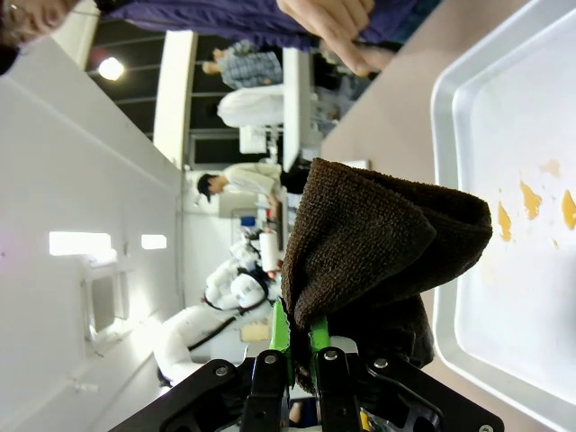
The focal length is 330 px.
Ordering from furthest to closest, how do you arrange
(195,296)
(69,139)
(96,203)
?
(195,296) → (96,203) → (69,139)

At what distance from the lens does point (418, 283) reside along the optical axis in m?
0.128

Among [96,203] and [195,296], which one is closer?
[96,203]

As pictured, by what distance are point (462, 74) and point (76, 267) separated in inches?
115.37

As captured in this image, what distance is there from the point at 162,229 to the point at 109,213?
173.0 cm

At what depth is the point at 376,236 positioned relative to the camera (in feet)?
0.382

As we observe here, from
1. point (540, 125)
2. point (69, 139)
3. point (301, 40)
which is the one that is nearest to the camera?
point (540, 125)

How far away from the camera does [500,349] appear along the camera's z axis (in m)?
0.278

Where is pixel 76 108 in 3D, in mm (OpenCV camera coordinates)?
(-1838, -985, 2312)

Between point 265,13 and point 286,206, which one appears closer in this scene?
point 265,13

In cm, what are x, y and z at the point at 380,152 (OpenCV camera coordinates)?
(18.3, -13.9, 63.1)

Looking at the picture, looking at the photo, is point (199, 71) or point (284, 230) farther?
point (199, 71)

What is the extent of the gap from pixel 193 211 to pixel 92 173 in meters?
3.078

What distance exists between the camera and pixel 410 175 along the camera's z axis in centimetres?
50.5

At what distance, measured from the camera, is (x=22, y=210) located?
168.6 centimetres

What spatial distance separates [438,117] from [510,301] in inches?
9.49

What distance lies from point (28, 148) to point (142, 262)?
2.456 m

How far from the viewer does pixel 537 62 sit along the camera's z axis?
0.213 m

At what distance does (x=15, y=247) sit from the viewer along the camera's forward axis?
63.19 inches

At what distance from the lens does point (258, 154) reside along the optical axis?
584.2 cm

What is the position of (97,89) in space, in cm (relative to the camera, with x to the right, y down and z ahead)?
(-186.4, -129.8, 265.7)

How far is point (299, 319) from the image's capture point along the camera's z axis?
122mm

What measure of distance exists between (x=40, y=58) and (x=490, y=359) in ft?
9.170
